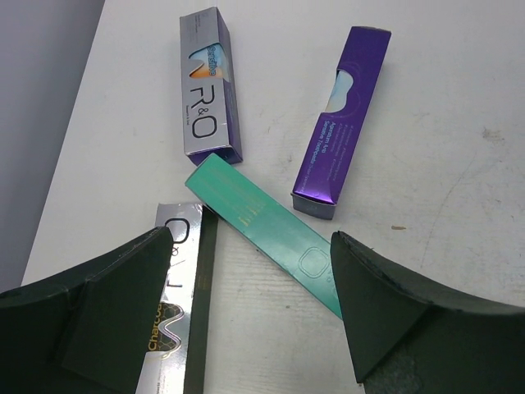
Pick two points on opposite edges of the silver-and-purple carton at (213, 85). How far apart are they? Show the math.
Real size ≈ 5.7 cm
Edge pixels: (182, 89), (233, 84)
Size in pixels = √((233 − 182)² + (89 − 84)²) = 51 px
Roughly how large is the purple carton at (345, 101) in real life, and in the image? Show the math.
Real size ≈ 19.3 cm
Edge pixels: (309, 214), (369, 27)
Size in pixels = √((369 − 309)² + (214 − 27)²) = 196 px
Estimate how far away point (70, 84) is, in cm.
47.6
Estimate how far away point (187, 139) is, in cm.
32.0
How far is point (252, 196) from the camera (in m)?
0.280
